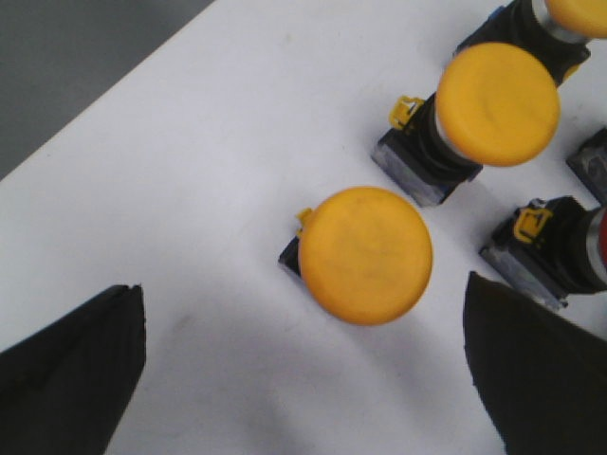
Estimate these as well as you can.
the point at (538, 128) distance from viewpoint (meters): 0.142
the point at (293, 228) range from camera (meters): 0.204
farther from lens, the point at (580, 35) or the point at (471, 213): point at (471, 213)
